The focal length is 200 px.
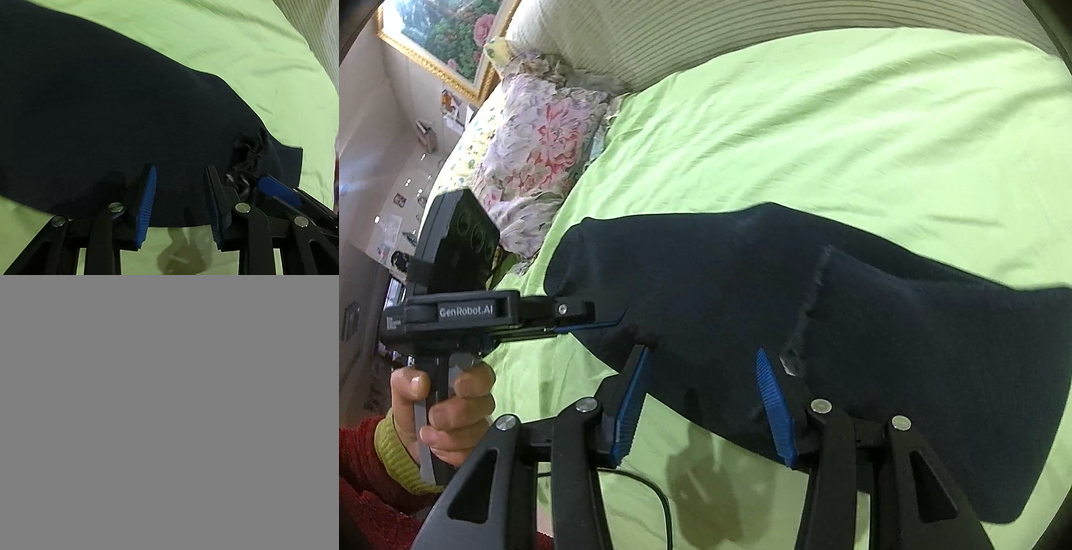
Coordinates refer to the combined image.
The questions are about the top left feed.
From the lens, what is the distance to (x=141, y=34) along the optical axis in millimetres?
171

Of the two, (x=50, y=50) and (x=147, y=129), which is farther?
(x=147, y=129)

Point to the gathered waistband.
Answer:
[248,150]

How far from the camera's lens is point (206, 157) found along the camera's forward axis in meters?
0.20

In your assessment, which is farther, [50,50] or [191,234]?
[191,234]

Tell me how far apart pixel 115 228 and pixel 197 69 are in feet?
0.61

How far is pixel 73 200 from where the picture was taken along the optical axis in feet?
0.43

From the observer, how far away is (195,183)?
0.626 ft

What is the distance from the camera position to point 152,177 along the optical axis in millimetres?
111

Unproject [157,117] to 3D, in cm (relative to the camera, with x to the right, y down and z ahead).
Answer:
(-1.0, -1.7, 17.1)

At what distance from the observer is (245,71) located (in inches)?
9.85

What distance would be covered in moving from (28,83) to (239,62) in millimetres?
247

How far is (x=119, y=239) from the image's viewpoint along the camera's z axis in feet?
0.22

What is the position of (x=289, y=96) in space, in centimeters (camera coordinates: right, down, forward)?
(21.7, -7.1, 30.4)

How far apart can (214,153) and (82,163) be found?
0.427ft

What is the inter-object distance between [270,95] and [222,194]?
0.824 ft

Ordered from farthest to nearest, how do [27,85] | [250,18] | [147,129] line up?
[250,18] → [147,129] → [27,85]

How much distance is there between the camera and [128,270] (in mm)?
153
